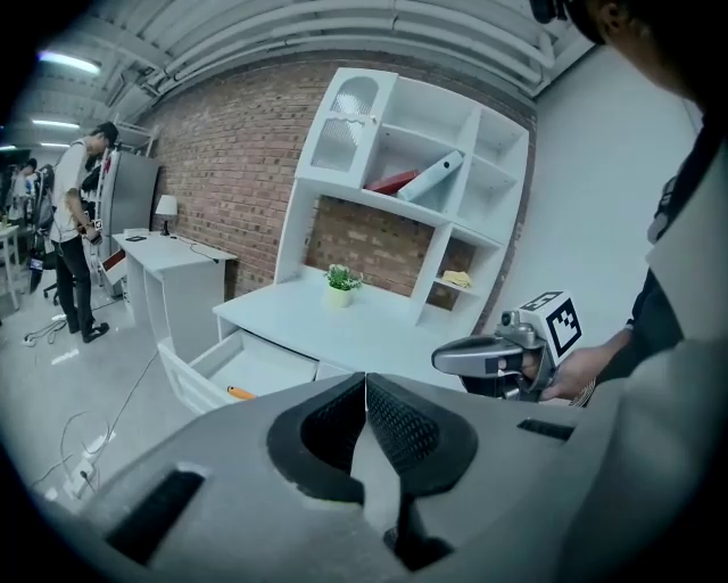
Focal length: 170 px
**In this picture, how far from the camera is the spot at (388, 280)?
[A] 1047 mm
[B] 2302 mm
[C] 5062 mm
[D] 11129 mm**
[A]

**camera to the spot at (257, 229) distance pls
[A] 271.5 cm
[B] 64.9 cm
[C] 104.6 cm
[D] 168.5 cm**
[C]

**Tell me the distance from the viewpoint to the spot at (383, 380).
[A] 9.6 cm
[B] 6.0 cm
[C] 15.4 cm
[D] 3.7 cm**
[A]

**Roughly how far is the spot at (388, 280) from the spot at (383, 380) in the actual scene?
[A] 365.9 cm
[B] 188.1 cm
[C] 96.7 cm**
[C]

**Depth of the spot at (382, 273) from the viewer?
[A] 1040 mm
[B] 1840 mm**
[A]

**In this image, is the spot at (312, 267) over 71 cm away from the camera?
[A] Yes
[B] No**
[A]

